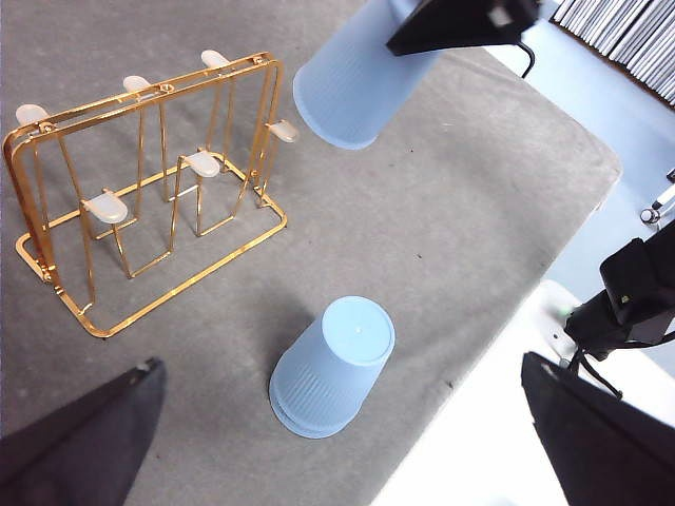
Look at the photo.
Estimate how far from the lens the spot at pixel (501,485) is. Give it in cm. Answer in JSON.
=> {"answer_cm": 45.2}
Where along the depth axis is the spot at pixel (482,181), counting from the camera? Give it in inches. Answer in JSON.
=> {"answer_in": 28.0}
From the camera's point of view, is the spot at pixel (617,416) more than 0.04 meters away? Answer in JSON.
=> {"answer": true}
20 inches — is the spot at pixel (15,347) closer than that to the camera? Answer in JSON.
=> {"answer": true}
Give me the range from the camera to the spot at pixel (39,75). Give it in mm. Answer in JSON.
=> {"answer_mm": 558}
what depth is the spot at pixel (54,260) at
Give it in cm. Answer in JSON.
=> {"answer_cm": 43.8}
